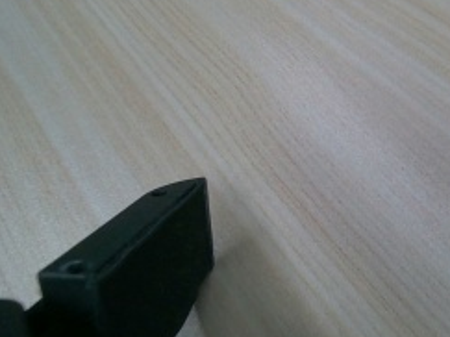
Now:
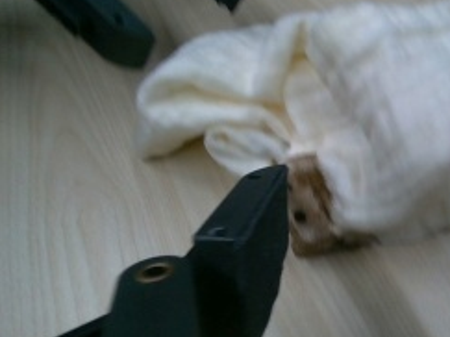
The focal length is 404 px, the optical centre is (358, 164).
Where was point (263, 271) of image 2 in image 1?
on the gripper
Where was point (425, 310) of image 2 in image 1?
[297, 106]
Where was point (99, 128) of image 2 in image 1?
out of view
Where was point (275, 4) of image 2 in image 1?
out of view
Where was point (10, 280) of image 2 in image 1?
out of view
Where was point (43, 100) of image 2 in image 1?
out of view
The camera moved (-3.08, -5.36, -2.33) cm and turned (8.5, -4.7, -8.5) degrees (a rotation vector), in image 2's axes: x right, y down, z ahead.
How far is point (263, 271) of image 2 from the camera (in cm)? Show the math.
Same point in image 1: it moves with the camera, so can't triangulate
Estimated depth ≈ 7.6 cm
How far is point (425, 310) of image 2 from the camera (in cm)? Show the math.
Same point in image 1: (297, 106)
Lens distortion: small
Without the rotation = (297, 106) rotated by (-8.5, 4.7, 8.5) degrees = (336, 161)
Parallax in y = 161 - 310 = -149 px
Pixels from centre = 161 - 164 = -3 px
Depth = (focal length · move down - pixels from centre · move ahead) / parallax = (404 · (-5.36) - (-3) · (-2.33)) / (-149) = (-2165.44 - 6.99) / (-149) = -2172.43 / (-149) = 14.6 cm
